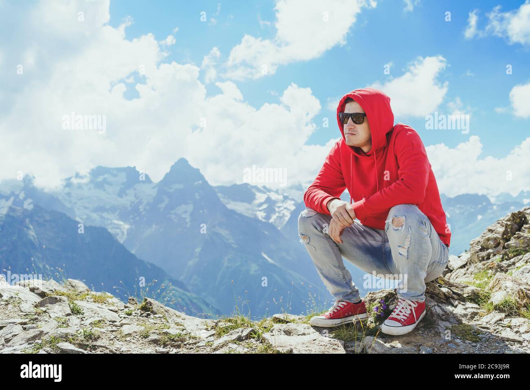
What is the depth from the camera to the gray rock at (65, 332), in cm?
478.5
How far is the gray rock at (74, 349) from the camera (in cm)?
426.2
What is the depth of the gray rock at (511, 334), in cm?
445.3
